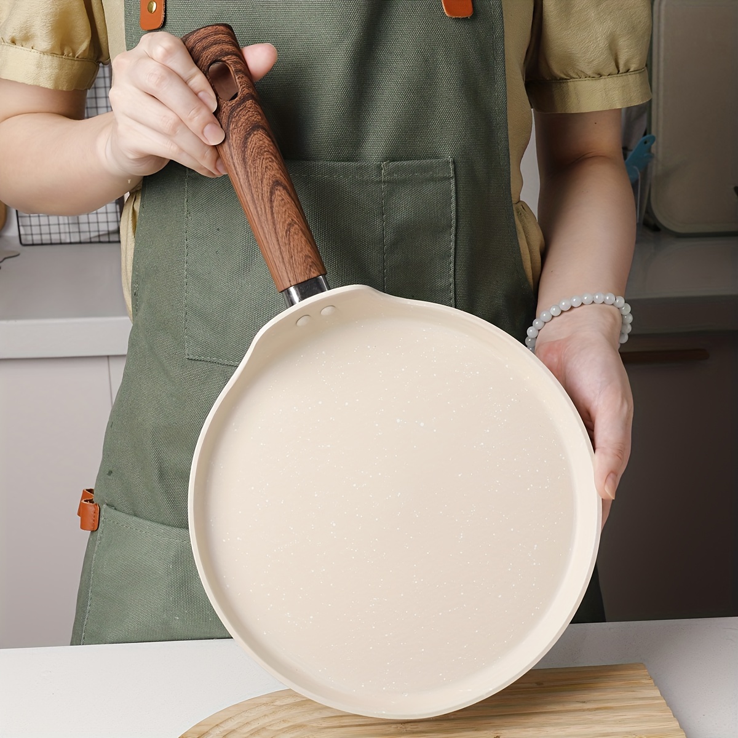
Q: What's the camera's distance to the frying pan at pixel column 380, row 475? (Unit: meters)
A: Roughly 0.743 meters from the viewpoint.
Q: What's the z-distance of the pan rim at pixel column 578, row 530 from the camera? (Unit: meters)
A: About 0.758 meters from the camera.
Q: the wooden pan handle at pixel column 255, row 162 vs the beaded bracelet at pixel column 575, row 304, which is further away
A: The beaded bracelet sits farther back.
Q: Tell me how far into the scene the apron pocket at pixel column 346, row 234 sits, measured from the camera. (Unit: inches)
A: Approximately 32.8 inches.
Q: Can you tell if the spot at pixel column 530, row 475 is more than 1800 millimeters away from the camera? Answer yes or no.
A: No.
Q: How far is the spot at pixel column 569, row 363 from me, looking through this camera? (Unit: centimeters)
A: Somewhere near 82.8 centimeters.
